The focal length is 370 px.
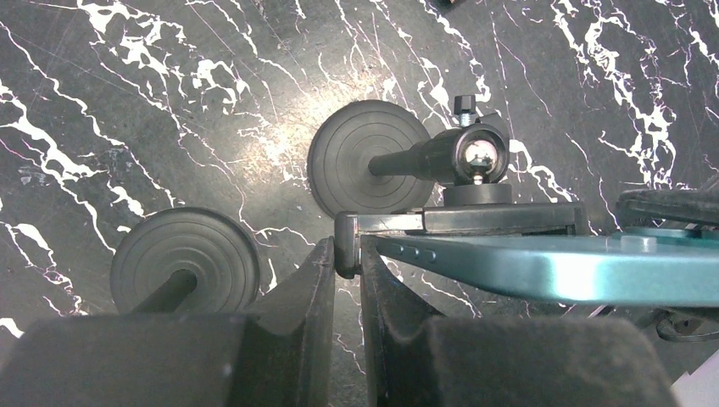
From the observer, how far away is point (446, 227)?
136mm

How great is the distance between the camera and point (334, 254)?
0.444 feet

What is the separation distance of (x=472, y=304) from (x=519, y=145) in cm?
15.9

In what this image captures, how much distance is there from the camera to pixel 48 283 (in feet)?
0.924

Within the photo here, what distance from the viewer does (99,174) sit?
28.3cm

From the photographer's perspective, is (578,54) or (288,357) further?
(578,54)

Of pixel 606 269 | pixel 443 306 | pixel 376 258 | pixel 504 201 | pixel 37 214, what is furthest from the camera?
pixel 443 306

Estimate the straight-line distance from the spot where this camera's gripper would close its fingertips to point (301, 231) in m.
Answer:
0.172

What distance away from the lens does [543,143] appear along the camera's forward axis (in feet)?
1.165

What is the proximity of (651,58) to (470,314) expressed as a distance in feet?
1.052

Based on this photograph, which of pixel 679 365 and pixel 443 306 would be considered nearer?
pixel 443 306

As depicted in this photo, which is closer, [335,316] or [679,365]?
[335,316]

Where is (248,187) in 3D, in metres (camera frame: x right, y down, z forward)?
(-0.087, -0.016, 0.306)

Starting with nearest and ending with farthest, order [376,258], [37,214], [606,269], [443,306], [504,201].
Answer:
1. [606,269]
2. [376,258]
3. [504,201]
4. [37,214]
5. [443,306]

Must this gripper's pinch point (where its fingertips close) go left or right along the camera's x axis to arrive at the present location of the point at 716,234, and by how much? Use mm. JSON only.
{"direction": "right", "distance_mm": 77}

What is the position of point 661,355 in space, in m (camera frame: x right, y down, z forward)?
(0.340, 0.163, 0.399)

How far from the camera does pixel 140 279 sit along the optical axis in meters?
0.282

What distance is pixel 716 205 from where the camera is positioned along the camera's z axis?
0.072 metres

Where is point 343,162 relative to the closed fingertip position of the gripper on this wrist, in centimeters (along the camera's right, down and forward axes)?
(-0.5, -5.6, 16.7)

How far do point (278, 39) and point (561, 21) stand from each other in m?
0.270

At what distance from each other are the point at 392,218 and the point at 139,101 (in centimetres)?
25.1

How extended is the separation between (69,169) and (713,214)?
1.170 ft

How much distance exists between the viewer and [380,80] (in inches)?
12.62

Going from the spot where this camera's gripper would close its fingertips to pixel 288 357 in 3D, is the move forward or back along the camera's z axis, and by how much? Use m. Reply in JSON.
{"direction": "back", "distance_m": 0.103}

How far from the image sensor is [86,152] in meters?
0.281

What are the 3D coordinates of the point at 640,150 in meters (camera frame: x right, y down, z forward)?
(0.299, -0.059, 0.377)

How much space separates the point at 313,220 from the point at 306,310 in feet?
0.788
